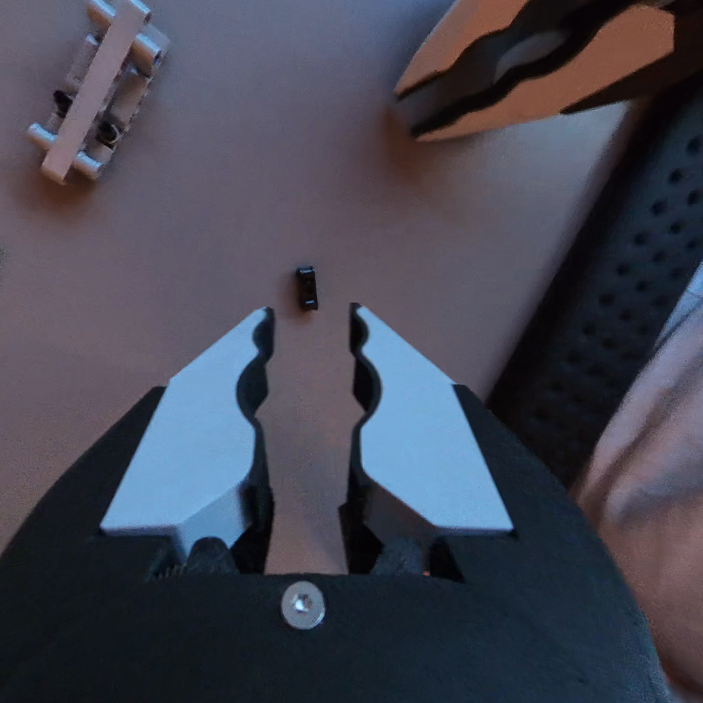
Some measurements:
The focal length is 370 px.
farthest of the point at [639, 408] and the point at [239, 473]:
the point at [639, 408]
d(the point at [239, 473], the point at [568, 133]):
27.7cm
the point at [160, 251] farther than the point at [172, 409] by:
8.1cm
